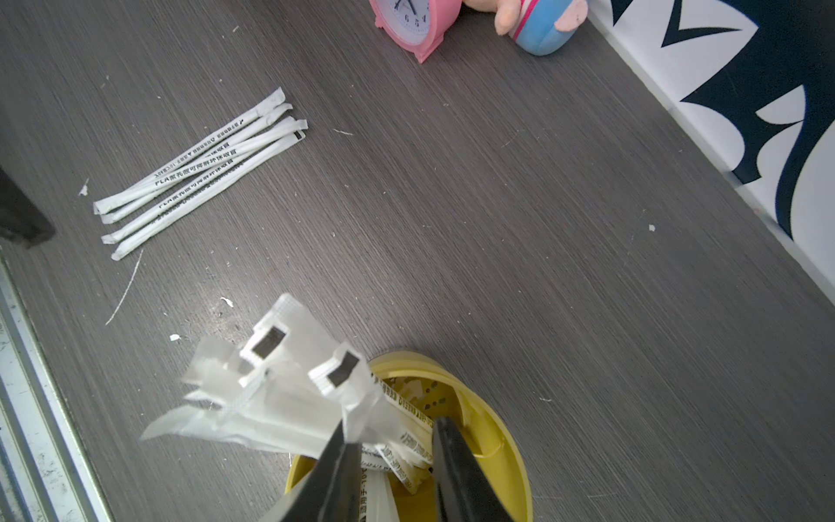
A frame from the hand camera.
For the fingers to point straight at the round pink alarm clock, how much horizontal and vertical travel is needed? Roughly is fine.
Right by 12 mm, then up by 162 mm.

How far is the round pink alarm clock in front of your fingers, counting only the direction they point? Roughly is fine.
321 mm.

